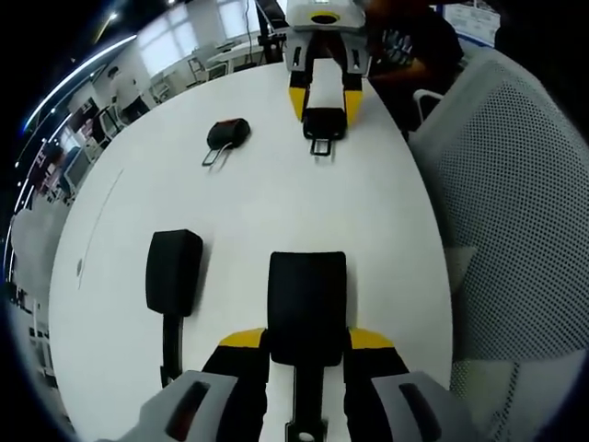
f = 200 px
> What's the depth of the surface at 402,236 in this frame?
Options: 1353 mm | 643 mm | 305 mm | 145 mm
145 mm
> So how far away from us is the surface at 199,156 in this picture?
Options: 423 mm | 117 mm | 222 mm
222 mm
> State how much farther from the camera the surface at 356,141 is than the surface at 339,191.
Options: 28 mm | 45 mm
28 mm
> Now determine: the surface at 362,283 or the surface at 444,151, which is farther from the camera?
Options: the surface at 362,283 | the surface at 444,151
the surface at 444,151
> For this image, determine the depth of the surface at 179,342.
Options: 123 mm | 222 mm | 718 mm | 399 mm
123 mm
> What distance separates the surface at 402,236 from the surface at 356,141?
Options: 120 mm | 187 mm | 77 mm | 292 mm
120 mm
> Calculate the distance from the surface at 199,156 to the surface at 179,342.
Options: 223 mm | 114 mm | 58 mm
223 mm
